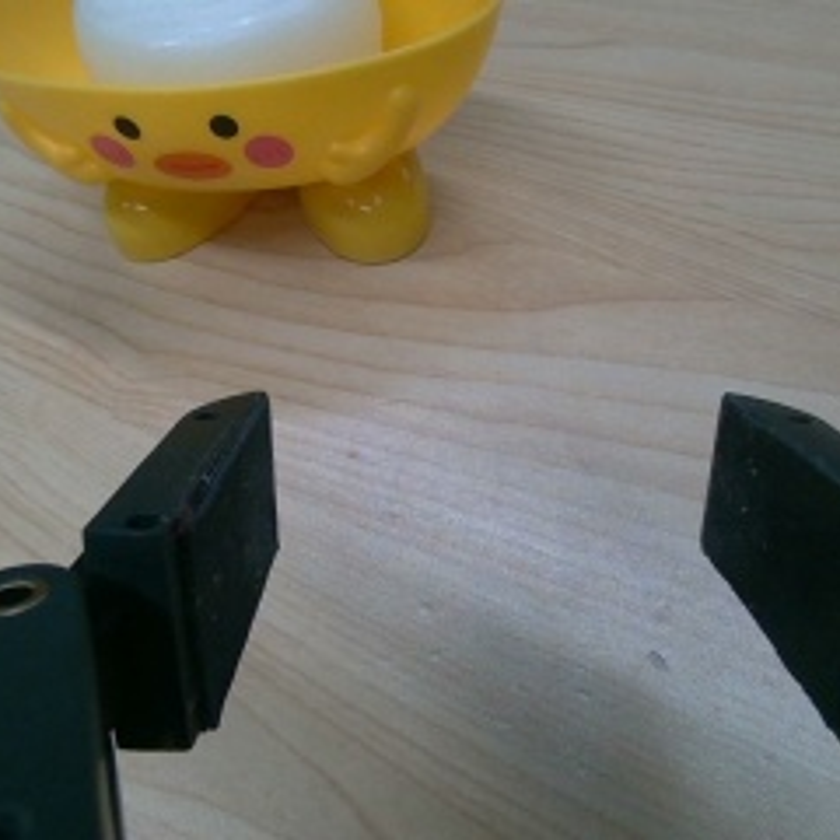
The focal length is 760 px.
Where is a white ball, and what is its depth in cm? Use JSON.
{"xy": [155, 43], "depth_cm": 14.9}
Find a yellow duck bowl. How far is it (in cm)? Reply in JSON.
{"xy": [320, 131], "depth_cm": 15.4}
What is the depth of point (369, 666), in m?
0.136
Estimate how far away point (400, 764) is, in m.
0.126
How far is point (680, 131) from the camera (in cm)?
21.1
